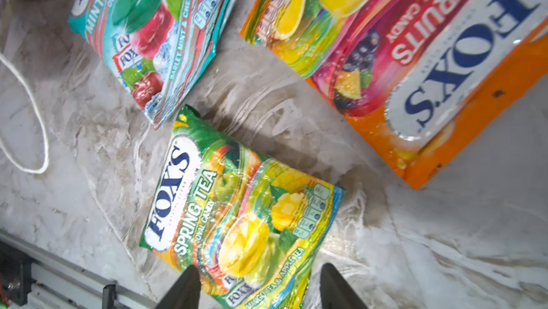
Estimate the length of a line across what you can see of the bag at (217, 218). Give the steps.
Physical size: about 13.5 cm
Edge pixels: (157, 185), (310, 268)
Apparent size = sqrt((310 - 157)^2 + (268 - 185)^2) = 174 px
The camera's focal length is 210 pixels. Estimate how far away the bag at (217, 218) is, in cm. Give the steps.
Depth = focal length * physical size / apparent size = 210 * 13.5 / 174 = 16.3 cm
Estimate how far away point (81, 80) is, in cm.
25.0
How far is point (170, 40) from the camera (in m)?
0.188
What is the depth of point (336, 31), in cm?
12.7
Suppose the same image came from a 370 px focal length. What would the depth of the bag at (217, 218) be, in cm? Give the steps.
Depth = focal length * physical size / apparent size = 370 * 13.5 / 174 = 28.7 cm
